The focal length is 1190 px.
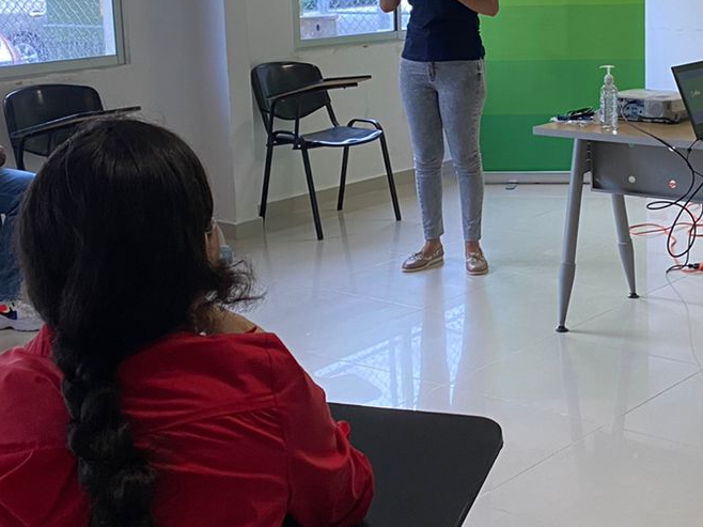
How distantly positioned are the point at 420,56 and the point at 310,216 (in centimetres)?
157

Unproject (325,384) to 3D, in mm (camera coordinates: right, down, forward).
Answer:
(-74, 375, 3857)

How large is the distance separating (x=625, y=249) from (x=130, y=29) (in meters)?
2.62

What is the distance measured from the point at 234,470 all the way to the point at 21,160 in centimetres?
430

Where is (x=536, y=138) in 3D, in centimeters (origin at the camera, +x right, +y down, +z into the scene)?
(102, -69, 647)

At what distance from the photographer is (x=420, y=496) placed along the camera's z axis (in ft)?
4.80

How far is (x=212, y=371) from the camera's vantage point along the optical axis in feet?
3.94

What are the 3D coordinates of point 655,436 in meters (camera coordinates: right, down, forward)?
(0.84, 0.48, 3.28)

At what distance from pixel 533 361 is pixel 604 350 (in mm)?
258

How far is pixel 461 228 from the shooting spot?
5868mm

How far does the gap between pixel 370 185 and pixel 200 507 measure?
5.61m

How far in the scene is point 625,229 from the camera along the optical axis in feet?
14.6

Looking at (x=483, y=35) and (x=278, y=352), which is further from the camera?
(x=483, y=35)

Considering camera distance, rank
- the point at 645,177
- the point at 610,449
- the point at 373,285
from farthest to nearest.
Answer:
1. the point at 373,285
2. the point at 645,177
3. the point at 610,449

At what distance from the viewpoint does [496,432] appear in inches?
62.6

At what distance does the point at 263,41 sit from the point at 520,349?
8.49ft

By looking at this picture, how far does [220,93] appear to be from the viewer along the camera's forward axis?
5839 mm

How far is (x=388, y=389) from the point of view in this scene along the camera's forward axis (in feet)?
12.4

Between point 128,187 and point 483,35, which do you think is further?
point 483,35

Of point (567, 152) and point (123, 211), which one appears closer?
point (123, 211)

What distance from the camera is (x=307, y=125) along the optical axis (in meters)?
6.39

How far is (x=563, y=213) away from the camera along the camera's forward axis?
6.03m

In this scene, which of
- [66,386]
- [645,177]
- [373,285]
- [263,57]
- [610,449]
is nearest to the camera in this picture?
[66,386]
